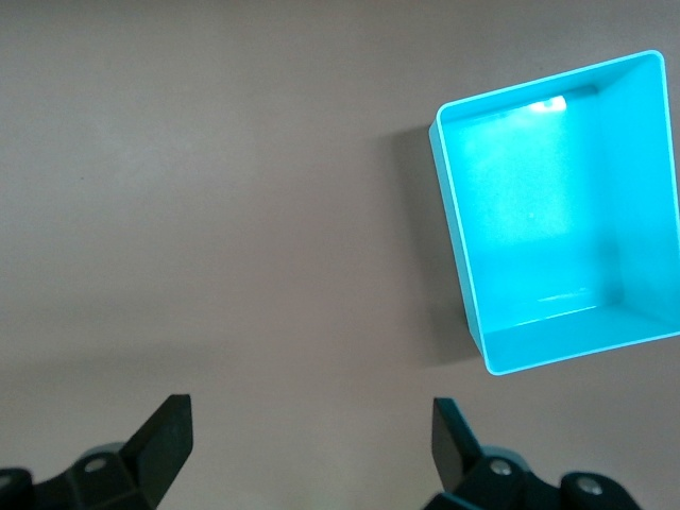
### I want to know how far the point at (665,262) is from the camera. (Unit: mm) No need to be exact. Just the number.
476

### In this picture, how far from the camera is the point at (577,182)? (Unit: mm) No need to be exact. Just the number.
544

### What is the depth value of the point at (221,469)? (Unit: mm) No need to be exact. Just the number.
630

